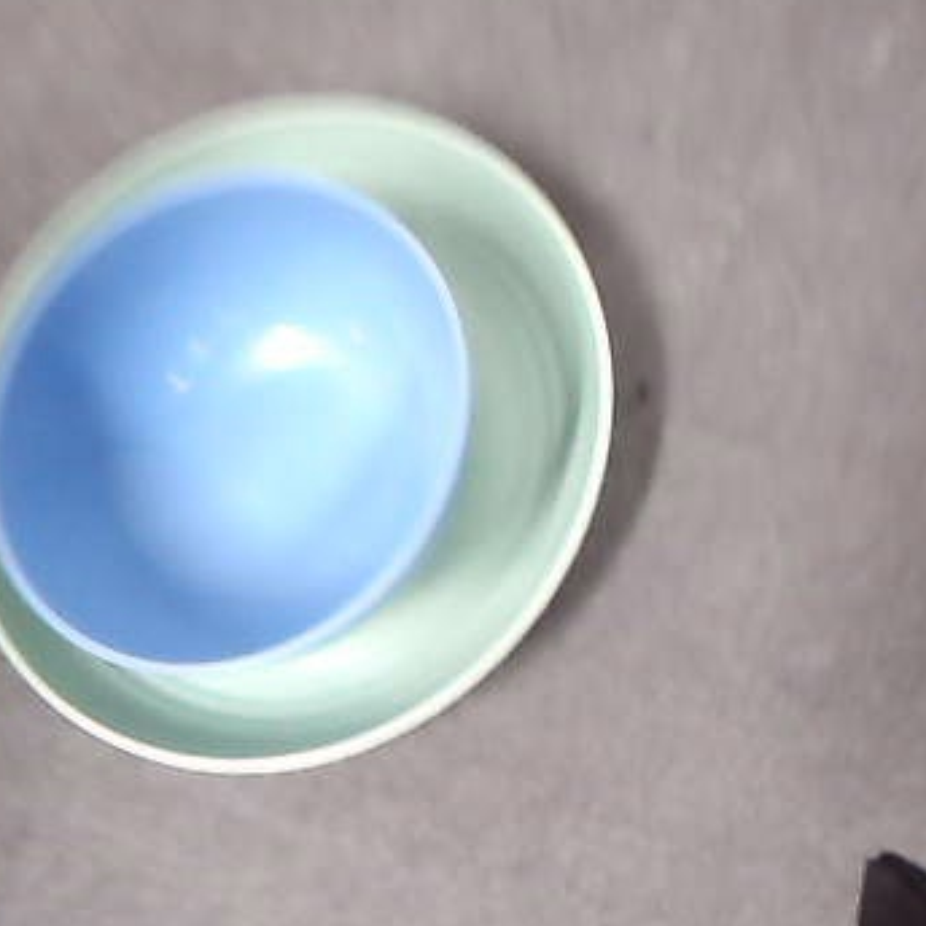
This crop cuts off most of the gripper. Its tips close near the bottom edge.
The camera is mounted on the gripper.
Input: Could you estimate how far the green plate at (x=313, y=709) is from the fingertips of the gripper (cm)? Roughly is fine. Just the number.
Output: 22
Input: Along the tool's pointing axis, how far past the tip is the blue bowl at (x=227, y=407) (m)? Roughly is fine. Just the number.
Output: 0.27
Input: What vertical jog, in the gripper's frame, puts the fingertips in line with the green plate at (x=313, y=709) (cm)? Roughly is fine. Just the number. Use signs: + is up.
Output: -8
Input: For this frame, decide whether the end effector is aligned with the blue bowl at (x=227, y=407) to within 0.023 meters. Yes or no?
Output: No.
